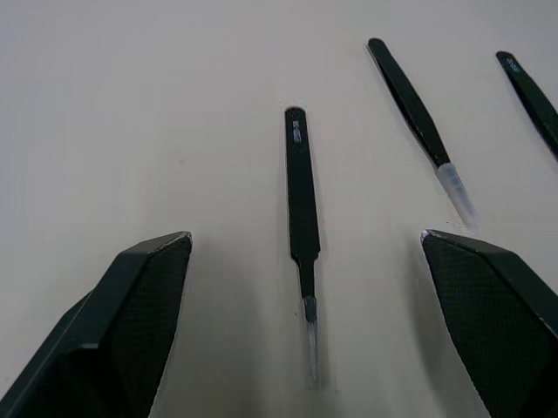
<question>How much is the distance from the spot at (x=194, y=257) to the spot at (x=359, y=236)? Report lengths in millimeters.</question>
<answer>53</answer>
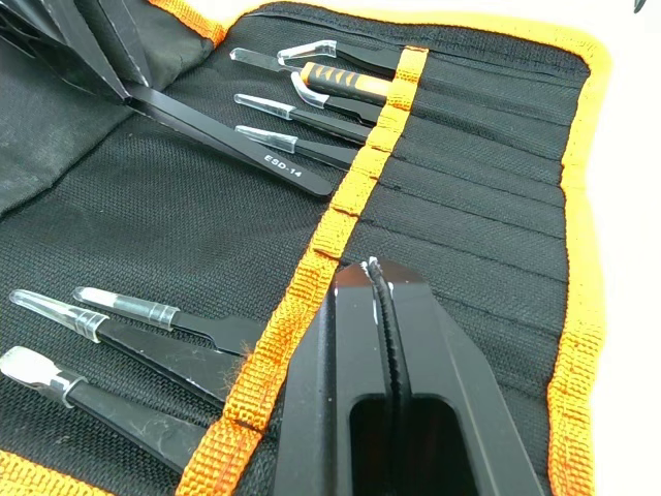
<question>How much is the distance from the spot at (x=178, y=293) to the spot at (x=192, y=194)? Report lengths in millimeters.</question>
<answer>40</answer>
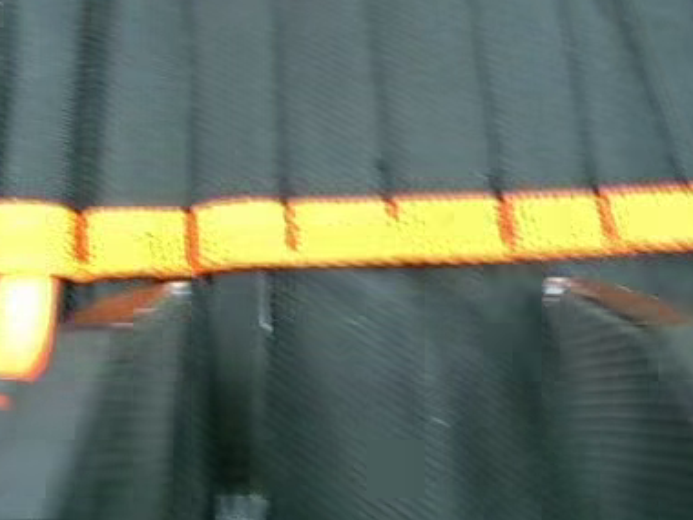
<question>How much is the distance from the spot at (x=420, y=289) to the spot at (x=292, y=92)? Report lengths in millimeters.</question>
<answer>36</answer>
